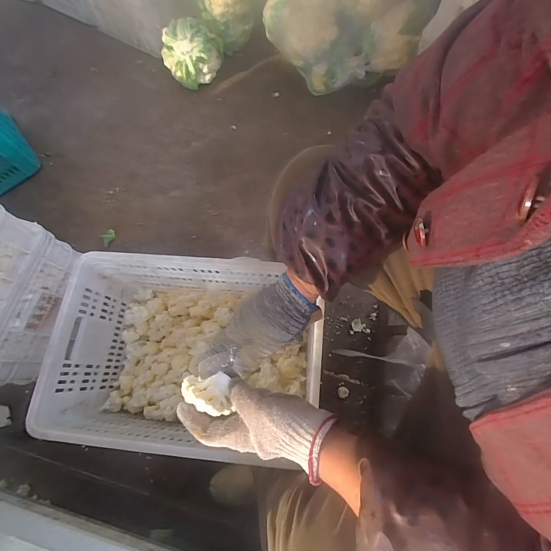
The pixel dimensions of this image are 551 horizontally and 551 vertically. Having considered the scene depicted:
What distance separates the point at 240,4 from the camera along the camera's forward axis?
3.506 feet

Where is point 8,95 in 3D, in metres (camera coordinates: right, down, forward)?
(-0.925, -0.624, 1.048)

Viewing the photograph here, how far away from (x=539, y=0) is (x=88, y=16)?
1490mm

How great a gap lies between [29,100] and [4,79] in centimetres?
18.4

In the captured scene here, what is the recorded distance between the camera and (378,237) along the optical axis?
33.0 cm

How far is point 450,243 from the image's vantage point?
203 millimetres

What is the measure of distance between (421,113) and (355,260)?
14.6 cm

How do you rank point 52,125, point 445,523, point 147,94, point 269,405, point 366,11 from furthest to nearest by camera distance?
point 147,94 > point 52,125 > point 366,11 > point 269,405 > point 445,523

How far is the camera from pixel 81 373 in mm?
631

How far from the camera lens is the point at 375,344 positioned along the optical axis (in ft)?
2.643

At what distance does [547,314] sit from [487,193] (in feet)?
0.252

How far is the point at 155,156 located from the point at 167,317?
22.34 inches

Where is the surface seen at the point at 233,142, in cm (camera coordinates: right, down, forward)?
(-14.9, -46.8, 106.5)

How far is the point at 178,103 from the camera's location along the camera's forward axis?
1.107 meters

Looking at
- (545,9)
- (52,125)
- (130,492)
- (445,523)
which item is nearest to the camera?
(545,9)

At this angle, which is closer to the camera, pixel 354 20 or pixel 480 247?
pixel 480 247

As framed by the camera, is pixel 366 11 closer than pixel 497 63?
No

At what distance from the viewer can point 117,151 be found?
101.2cm

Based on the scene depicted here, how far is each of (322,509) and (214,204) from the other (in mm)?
836

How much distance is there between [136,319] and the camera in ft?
2.531

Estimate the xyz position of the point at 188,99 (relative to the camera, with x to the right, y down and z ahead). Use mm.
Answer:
(-325, -656, 1128)

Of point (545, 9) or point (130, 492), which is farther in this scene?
point (130, 492)

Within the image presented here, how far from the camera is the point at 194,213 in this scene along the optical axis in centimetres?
96.3
